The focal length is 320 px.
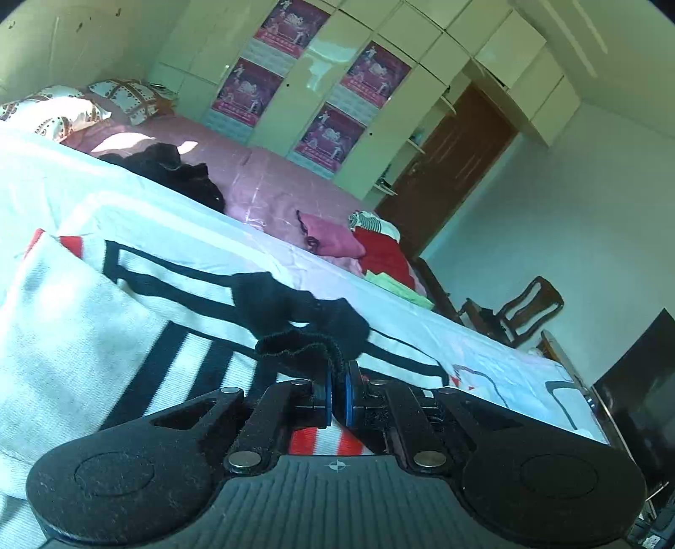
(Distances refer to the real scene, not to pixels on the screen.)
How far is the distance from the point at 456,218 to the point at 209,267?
11.314 ft

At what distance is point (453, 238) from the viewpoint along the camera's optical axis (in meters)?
3.299

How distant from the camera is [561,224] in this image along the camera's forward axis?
2.167 m

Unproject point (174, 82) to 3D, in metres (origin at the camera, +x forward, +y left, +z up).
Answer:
(1.673, 1.165, 1.516)

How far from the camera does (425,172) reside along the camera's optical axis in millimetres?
2932

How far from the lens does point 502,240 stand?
270.1 centimetres

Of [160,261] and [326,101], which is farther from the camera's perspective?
[326,101]

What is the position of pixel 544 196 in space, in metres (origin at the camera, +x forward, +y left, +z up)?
(2.374, -1.913, 0.902)

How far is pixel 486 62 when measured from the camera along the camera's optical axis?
1850 mm

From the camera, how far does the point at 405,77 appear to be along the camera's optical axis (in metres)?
1.931

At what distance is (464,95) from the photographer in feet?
7.961

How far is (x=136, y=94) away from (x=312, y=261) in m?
1.429

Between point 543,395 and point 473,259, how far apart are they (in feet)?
8.666

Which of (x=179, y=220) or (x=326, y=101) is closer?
(x=179, y=220)

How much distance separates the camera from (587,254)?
1890 millimetres

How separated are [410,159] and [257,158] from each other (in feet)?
6.009

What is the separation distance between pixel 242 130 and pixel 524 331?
261.4cm

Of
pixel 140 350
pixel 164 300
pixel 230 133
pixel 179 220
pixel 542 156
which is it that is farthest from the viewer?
pixel 542 156

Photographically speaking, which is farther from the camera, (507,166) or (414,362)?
(507,166)

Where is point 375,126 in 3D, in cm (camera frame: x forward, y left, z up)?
(217.4, -29.1, 128.1)

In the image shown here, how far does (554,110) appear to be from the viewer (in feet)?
7.060

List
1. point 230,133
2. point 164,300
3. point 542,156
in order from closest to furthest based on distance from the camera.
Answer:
point 164,300 < point 230,133 < point 542,156

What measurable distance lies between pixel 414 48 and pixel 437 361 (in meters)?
2.400
